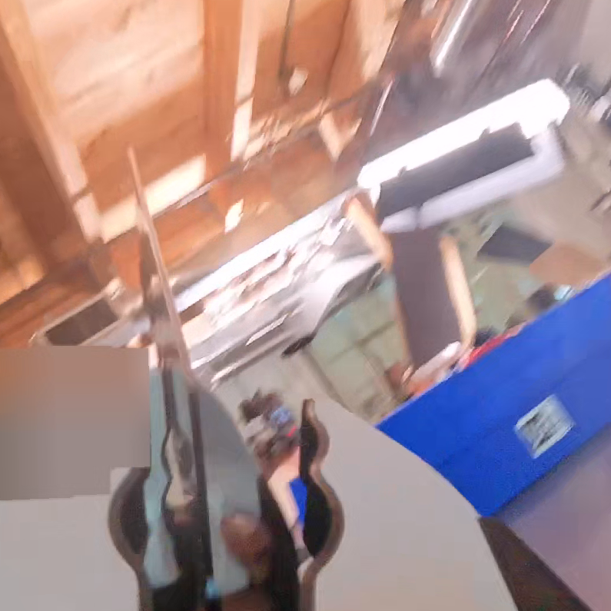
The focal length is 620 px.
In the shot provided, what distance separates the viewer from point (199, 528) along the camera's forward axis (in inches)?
7.67

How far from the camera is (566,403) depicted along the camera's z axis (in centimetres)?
51.5

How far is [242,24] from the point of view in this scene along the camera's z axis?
385.4cm

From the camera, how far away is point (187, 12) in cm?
406.5
